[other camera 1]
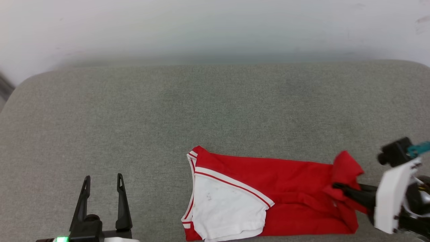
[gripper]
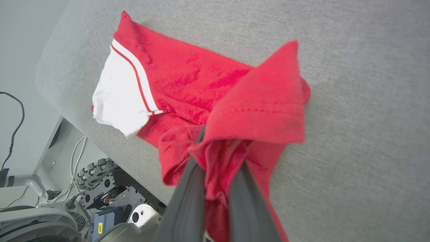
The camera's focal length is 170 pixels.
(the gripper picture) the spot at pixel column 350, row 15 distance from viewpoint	170 millimeters
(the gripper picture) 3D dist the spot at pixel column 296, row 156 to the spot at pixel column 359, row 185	58 millimeters
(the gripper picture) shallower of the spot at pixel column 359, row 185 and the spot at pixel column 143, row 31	the spot at pixel column 359, row 185
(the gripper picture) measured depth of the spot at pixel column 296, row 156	164 millimeters
